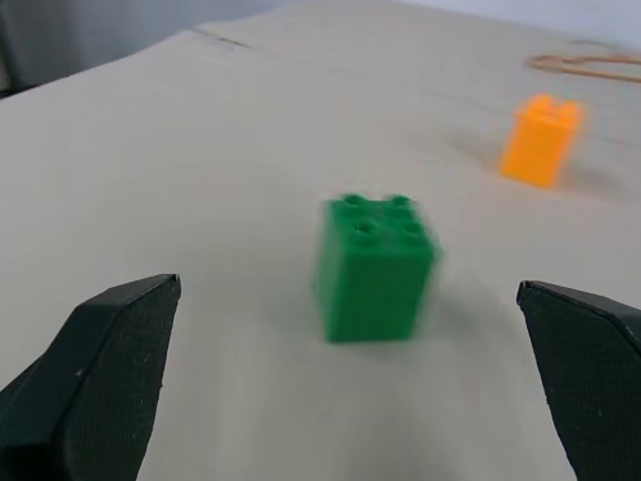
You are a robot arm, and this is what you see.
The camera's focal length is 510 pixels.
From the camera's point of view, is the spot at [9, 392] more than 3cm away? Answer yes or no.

Yes

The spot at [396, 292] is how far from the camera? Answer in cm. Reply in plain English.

From the viewpoint of this photo, the spot at [396, 292] is 15.3cm away.

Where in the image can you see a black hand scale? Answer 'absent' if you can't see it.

absent

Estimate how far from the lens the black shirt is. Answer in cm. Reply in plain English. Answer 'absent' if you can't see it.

absent

